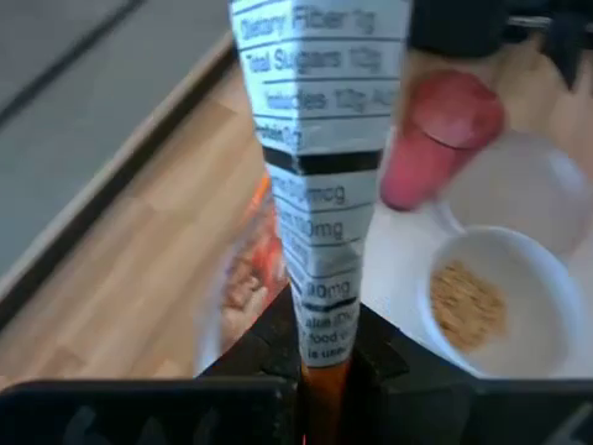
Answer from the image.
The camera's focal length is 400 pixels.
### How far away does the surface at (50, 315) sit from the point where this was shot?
41.3 centimetres.

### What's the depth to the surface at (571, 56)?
43.3 centimetres.

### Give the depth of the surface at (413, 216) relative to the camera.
49.2 centimetres.

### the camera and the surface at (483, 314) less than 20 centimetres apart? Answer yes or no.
No.

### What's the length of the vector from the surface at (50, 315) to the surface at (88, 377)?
8.1 centimetres.

